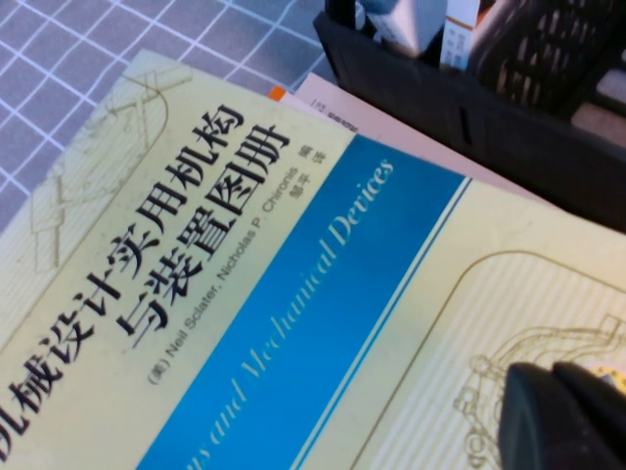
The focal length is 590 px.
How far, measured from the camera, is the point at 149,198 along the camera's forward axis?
227mm

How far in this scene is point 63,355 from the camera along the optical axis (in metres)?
0.210

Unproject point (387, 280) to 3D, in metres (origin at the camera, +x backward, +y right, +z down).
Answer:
(-0.185, 0.025, 0.009)

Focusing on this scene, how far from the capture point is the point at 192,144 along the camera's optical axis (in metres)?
0.232

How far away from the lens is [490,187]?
0.621 feet

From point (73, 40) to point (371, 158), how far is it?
1.219ft

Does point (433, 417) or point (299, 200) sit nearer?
point (433, 417)

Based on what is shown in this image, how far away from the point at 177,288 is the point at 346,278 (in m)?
0.061

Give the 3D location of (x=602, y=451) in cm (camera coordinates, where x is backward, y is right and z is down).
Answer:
(-7.8, 3.9, 2.7)

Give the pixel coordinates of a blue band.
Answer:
(284, 311)

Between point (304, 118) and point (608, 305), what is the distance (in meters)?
0.121

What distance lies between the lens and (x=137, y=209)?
0.227 metres

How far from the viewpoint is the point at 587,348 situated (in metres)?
0.161

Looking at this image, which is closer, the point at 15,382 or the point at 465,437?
the point at 465,437

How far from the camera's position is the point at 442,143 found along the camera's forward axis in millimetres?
285

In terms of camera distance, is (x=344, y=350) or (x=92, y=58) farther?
(x=92, y=58)

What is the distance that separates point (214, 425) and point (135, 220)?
86 millimetres

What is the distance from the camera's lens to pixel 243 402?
183 mm
